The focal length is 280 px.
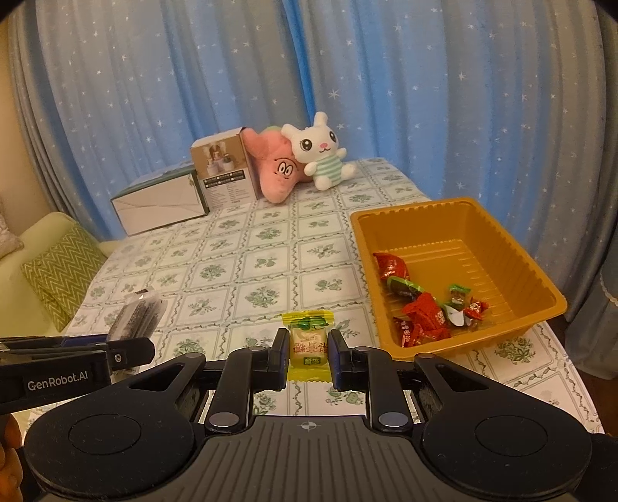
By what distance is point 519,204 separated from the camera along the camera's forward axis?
0.878m

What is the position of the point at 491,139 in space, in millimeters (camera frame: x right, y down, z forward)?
(596, -414, 732)

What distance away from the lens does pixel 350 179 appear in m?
0.721

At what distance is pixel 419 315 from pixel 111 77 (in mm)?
1310

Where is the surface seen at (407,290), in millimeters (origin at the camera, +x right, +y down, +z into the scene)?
(121, 27, 338)

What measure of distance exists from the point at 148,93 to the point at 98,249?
2.663ft

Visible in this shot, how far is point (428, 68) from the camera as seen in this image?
2.185 ft

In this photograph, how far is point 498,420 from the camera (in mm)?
49

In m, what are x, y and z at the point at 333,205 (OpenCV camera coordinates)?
(0.056, -0.134, 0.616)

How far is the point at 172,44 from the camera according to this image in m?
0.720

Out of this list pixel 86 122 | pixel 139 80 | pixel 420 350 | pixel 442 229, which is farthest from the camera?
pixel 86 122

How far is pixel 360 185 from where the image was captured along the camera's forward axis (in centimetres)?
67.5

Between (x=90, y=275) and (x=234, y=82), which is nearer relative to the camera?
(x=234, y=82)

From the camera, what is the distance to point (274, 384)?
0.089 metres

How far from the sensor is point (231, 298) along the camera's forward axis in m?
0.438

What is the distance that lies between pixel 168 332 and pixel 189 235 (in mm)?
304

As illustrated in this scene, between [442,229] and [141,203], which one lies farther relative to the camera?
[141,203]

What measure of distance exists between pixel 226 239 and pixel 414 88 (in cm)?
70.7

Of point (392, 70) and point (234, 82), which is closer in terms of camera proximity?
point (392, 70)

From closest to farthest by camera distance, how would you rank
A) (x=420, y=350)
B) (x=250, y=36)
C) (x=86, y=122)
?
1. (x=420, y=350)
2. (x=250, y=36)
3. (x=86, y=122)

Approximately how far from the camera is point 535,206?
848 mm

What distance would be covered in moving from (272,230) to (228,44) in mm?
684

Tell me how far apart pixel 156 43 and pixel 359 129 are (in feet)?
2.623
